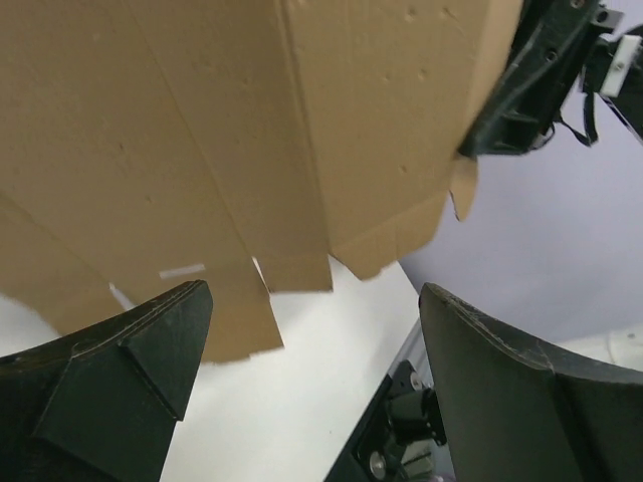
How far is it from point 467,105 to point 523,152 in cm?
9.7

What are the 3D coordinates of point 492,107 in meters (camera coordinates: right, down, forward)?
(0.094, -0.077, 0.220)

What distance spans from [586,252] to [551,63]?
1.652ft

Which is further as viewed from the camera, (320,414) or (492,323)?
(320,414)

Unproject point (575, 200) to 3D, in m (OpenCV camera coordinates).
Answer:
(0.389, -0.070, 0.608)

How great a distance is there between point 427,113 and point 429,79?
0.059 feet

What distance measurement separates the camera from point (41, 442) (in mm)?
64

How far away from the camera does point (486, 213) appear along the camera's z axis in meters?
0.68

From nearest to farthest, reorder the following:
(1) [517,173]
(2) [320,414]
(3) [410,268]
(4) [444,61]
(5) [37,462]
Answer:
(5) [37,462], (4) [444,61], (2) [320,414], (1) [517,173], (3) [410,268]

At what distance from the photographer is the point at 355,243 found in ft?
0.77

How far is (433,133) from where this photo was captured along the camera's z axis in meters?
0.19

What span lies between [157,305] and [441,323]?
8.4cm

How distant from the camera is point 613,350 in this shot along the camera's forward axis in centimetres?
37.6

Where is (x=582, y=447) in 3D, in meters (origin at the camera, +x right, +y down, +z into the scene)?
(0.038, 0.030, 0.057)

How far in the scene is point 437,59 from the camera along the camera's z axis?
157 mm

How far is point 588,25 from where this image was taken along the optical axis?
0.24 metres

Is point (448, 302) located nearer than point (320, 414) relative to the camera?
Yes

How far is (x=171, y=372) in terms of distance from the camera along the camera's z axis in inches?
4.42

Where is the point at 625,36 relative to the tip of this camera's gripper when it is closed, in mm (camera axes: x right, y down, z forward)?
(208, -158, 115)

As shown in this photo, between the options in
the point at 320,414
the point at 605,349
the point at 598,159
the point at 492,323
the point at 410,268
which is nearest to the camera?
the point at 492,323

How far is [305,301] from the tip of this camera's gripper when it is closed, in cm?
37.0

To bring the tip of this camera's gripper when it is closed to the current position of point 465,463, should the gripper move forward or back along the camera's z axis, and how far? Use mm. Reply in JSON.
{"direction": "back", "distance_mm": 52}

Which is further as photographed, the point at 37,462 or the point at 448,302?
the point at 448,302

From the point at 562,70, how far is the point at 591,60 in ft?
0.19

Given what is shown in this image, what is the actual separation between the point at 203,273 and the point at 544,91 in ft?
0.79

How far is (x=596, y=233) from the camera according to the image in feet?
2.00

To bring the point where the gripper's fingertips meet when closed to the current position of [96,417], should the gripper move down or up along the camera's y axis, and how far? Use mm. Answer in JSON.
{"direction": "down", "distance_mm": 18}
